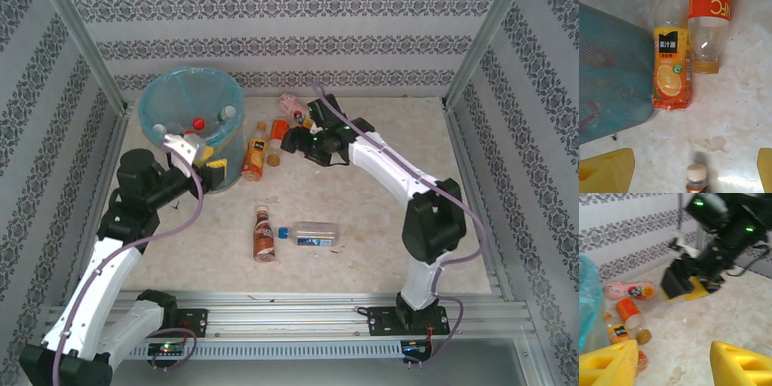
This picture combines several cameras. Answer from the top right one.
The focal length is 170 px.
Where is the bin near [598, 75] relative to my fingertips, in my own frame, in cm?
Left: 12.7 cm / up: 0.0 cm / forward: 13.7 cm

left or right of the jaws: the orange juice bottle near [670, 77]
Left

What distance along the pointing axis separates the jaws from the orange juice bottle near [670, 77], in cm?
16.3 cm

